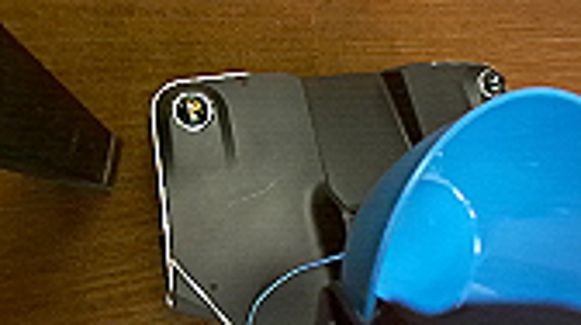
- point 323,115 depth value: 0.536 m
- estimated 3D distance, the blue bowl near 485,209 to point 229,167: 0.319 m
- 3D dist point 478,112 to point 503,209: 0.086 m
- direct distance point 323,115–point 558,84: 0.826 m
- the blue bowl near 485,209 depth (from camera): 0.184 m
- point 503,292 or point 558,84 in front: Point 503,292
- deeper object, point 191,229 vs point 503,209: Point 191,229
